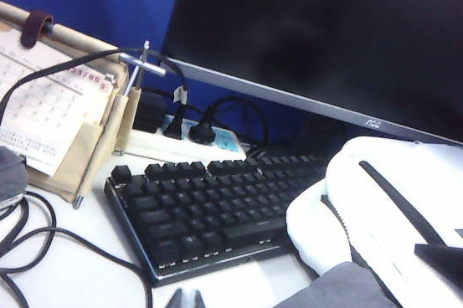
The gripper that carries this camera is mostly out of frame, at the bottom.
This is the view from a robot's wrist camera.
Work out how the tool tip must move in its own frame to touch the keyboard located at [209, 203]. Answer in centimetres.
It's 0.9 centimetres to the left, 16.9 centimetres down and 25.0 centimetres forward.
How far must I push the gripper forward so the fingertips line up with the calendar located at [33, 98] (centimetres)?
28.0 centimetres or so.
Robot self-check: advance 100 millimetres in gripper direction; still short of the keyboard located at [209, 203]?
yes
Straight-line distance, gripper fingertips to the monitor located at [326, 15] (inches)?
Something like 16.2 inches.
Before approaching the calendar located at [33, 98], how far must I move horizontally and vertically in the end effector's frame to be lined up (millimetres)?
To center the calendar located at [33, 98] on the tool axis, the gripper moves 180 millimetres to the left and 64 millimetres down.
